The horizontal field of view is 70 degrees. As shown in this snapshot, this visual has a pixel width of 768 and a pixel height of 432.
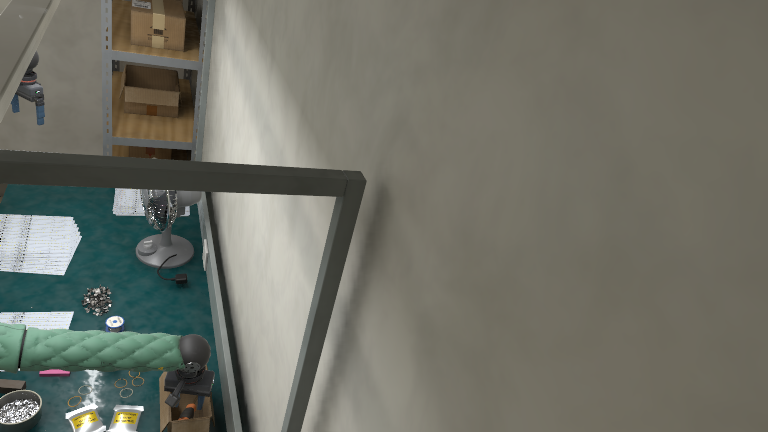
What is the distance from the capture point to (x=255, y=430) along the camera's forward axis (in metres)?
1.37

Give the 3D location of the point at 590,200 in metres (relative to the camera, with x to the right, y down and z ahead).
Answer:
(0.141, -0.011, 0.372)

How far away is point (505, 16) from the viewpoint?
464mm

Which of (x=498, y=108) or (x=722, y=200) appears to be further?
(x=498, y=108)

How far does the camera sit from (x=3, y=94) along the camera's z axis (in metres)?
0.67

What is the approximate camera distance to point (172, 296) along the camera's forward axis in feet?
6.33

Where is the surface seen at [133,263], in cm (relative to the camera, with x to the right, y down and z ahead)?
(-92.8, 17.6, 202.3)

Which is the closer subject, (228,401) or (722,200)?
(722,200)

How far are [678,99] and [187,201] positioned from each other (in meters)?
1.90

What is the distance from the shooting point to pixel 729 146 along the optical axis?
0.936 ft

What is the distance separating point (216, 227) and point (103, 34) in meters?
0.93

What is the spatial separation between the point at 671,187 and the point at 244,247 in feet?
4.53

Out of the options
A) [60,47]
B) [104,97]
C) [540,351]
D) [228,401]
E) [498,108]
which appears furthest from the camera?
[60,47]

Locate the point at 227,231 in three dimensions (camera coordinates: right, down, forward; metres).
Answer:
(-0.537, 0.053, 1.873)

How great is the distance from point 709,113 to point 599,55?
9.4 cm

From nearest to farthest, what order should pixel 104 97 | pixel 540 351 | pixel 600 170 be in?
pixel 600 170 → pixel 540 351 → pixel 104 97

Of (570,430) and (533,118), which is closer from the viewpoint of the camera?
(570,430)

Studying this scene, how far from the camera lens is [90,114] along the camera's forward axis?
3.26 m

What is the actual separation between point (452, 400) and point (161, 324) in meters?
1.52

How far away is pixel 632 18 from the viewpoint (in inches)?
13.52

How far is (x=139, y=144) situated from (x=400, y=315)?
227.2cm

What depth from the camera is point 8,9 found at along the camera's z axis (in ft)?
3.02

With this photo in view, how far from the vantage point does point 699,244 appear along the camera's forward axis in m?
0.30
